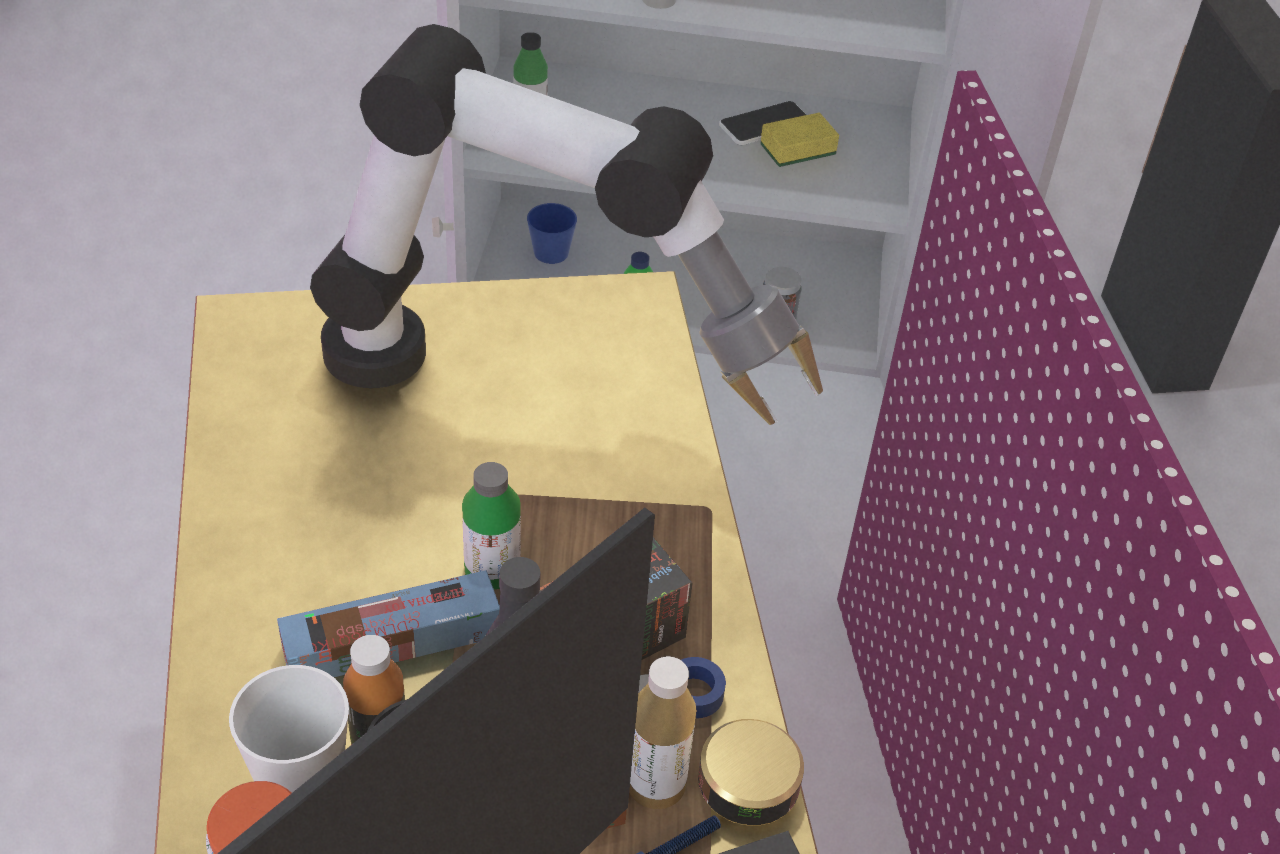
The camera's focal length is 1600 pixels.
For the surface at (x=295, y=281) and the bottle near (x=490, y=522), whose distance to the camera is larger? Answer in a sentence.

Of the surface at (x=295, y=281) and the bottle near (x=490, y=522), the more distant from the viewpoint is the surface at (x=295, y=281).

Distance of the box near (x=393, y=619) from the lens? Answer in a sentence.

Measured from the camera, the box near (x=393, y=619) is 1.38 m away.

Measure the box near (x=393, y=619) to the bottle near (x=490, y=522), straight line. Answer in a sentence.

Measured point to point, the box near (x=393, y=619) and the bottle near (x=490, y=522) are 0.12 m apart.

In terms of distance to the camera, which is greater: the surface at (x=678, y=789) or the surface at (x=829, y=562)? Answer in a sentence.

Comparing how far the surface at (x=678, y=789) and the surface at (x=829, y=562) are from the camera, the farther is the surface at (x=829, y=562).

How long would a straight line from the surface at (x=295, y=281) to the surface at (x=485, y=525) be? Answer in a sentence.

The straight-line distance between the surface at (x=295, y=281) and the surface at (x=485, y=525) is 1.43 m.

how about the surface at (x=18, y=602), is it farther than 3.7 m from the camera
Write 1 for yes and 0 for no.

0

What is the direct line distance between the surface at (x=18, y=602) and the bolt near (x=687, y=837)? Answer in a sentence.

The 3D distance between the surface at (x=18, y=602) and the bolt near (x=687, y=837) comes to 1.30 m.

